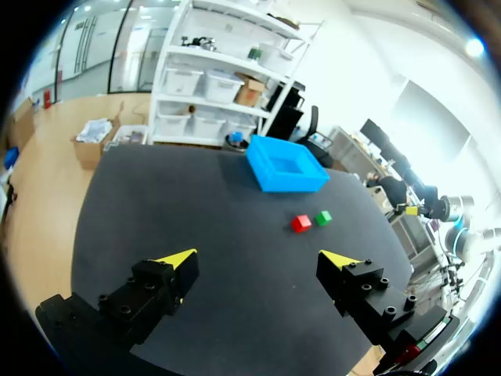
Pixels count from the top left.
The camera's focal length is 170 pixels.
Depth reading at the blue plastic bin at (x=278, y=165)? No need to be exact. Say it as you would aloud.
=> fifty-four centimetres
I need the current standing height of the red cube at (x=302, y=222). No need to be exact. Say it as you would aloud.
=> three centimetres
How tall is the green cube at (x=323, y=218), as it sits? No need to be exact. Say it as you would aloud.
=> three centimetres
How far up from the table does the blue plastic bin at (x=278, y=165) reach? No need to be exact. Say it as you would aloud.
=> seven centimetres
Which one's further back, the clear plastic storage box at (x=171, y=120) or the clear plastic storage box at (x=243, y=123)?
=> the clear plastic storage box at (x=243, y=123)
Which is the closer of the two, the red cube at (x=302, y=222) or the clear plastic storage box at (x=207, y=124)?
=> the red cube
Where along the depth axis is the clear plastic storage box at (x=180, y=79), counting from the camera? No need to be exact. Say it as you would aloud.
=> ninety-three centimetres
